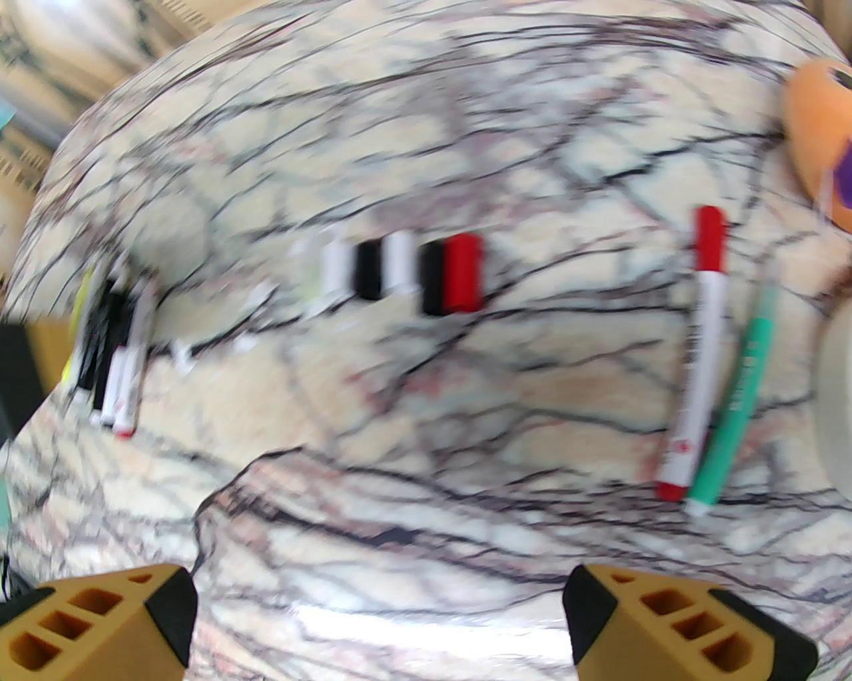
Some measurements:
Along the tool's pointing axis, how far past the tip is the red cap at (711, 223)?
a: 12cm
b: 8cm
a: 12cm
What is the forward (approach-axis) distance from the jaw tips to the green pen at (705, 490)?
a: 4cm
b: 3cm
c: 2cm
a: 4cm
From the wrist camera, does the green pen at (705, 490) show up left or right of the gripper?
a: left
b: right
b: right
Report the horizontal and vertical correction that brings the gripper in line with the red cap at (711, 223).
a: 16cm to the left, 6cm down
b: 16cm to the left, 6cm up
c: 16cm to the right, 6cm up
d: 16cm to the right, 6cm down
c: 16cm to the right, 6cm up
